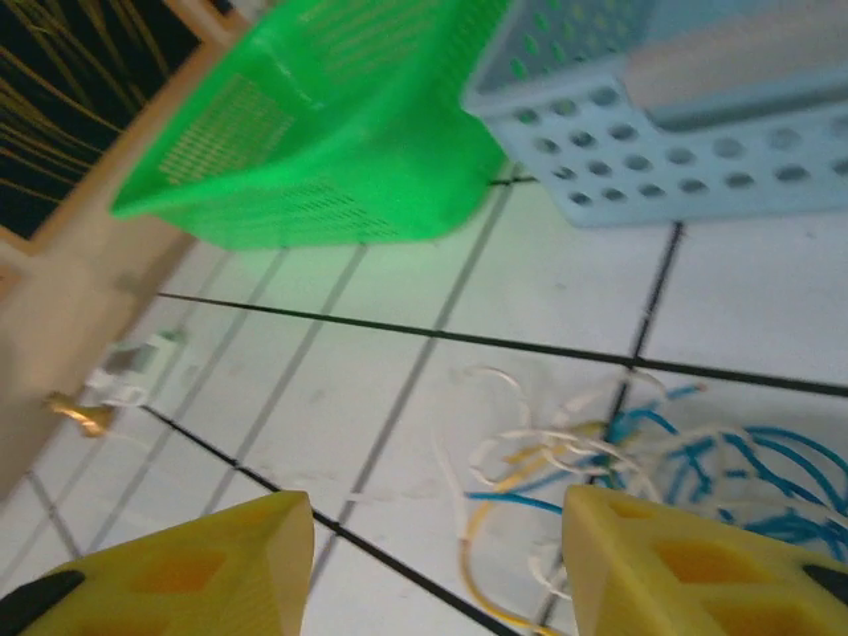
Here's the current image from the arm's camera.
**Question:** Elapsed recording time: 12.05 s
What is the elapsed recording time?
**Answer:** 12.05 s

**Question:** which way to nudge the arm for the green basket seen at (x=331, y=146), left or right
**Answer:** Left

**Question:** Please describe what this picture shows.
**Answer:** Two yellow gripper fingers point toward a tangle of blue, white and yellow cords on a white tiled surface, with a green basket and a light blue basket behind.

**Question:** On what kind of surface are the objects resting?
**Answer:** The objects are resting on a white surface with dark grid lines, resembling tiles.

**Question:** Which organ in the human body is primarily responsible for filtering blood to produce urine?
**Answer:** The kidney

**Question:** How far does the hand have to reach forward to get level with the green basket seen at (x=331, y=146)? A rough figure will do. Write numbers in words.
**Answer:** Six inches

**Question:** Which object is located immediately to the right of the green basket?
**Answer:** A light blue basket

